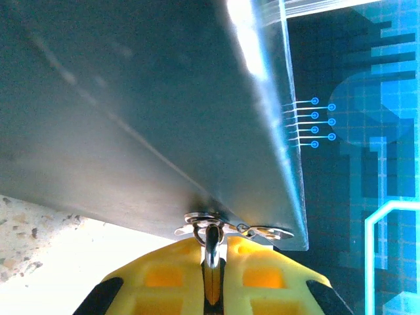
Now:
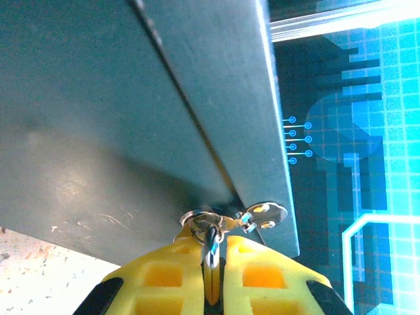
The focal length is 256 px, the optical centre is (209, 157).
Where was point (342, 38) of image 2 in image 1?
[373, 10]
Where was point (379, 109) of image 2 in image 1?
[412, 89]
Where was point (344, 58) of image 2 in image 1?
[374, 32]
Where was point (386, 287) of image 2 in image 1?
[409, 275]
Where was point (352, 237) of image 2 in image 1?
[376, 224]
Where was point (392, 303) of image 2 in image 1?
[415, 291]
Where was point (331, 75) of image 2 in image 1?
[359, 52]
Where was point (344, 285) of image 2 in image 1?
[365, 272]
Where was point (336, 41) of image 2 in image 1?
[366, 14]
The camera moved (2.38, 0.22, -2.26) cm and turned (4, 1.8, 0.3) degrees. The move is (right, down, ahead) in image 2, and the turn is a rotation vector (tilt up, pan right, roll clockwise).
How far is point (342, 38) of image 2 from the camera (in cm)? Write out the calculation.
Same point in image 1: (373, 10)
Lens distortion: small
Corrected for the turn = (373, 10) rotated by (-4, -1.8, -0.3) degrees = (356, 35)
Shift in x = 356 - 342 = 14 px
Pixels from centre = 356 - 209 = 147 px
Depth = (focal length * move right - pixels from centre * move ahead) / shift = (256 * 2.38 - 147 * (-2.26)) / 14 = (609.28 - (-332.22)) / 14 = 941.5 / 14 = 67.2 cm
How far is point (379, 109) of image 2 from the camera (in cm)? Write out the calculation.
Same point in image 1: (412, 89)
Lens distortion: small
Corrected for the turn = (412, 89) rotated by (-4, -1.8, -0.3) degrees = (396, 108)
Shift in x = 396 - 379 = 17 px
Pixels from centre = 396 - 209 = 187 px
Depth = (focal length * move right - pixels from centre * move ahead) / shift = (256 * 2.38 - 187 * (-2.26)) / 17 = (609.28 - (-422.62)) / 17 = 1031.9 / 17 = 60.7 cm
